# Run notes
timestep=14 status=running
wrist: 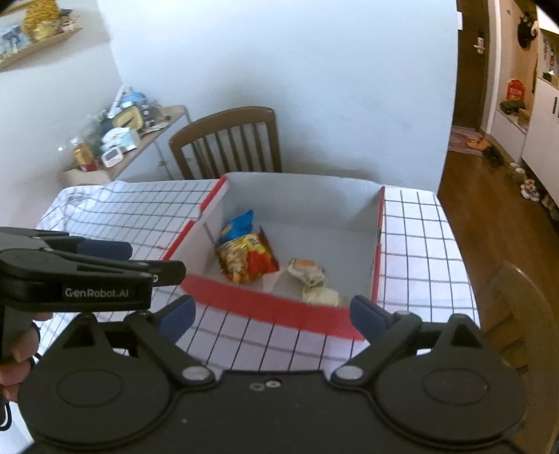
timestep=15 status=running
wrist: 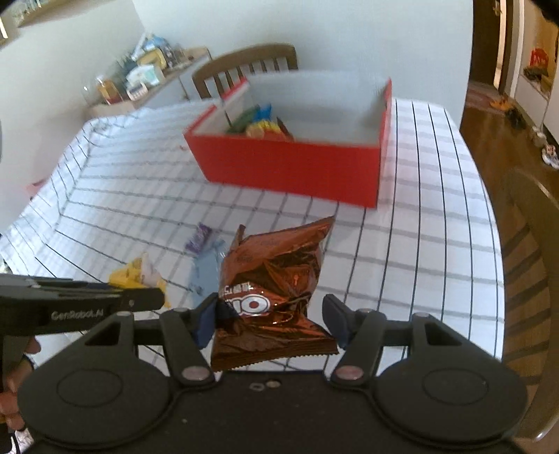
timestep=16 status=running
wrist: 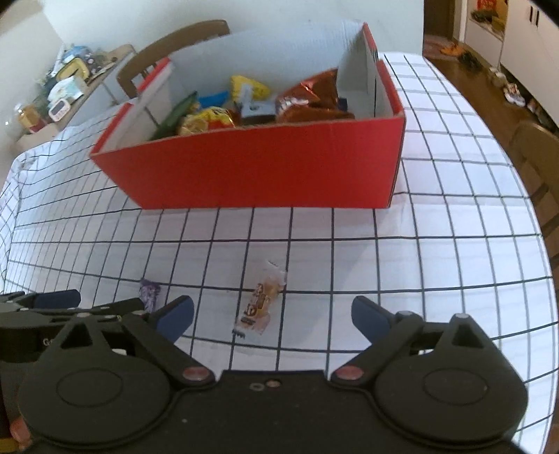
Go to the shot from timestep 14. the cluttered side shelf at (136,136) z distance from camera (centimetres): 90.7
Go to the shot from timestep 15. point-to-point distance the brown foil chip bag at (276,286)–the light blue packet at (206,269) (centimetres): 19.8
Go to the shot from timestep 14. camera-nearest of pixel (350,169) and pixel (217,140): pixel (217,140)
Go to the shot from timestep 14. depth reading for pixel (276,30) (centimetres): 79.1
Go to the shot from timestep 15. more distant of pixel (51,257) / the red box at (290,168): pixel (51,257)
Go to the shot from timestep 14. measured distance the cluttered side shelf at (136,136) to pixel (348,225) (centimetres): 92.6
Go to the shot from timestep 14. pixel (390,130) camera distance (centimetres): 101.9
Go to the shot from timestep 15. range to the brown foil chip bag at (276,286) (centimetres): 12.4
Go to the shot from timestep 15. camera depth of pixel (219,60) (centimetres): 87.5
